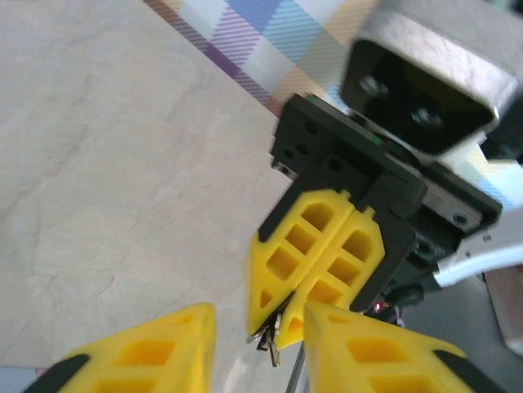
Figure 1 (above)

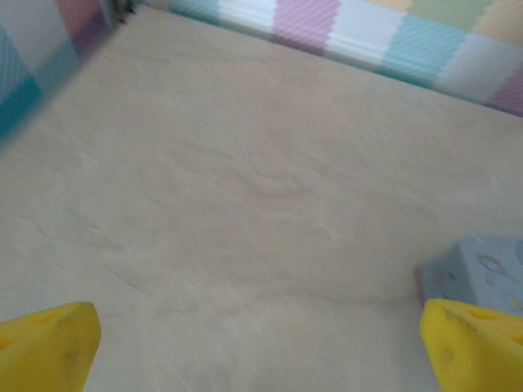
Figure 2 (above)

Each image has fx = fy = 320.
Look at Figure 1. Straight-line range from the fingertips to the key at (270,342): 3.0 centimeters.
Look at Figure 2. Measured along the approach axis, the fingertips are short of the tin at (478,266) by 13.5 centimeters.
